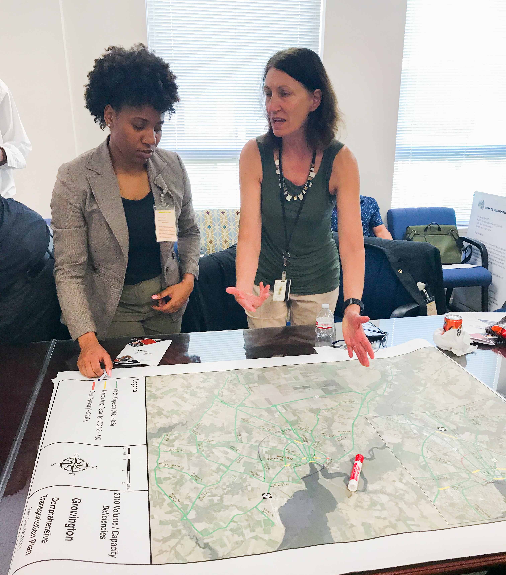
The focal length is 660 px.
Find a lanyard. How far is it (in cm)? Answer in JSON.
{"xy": [298, 211], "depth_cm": 212.5}
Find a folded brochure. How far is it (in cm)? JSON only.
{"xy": [142, 352], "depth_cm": 185.1}
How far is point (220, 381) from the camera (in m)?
1.706
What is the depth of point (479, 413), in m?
1.599
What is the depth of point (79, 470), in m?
1.419
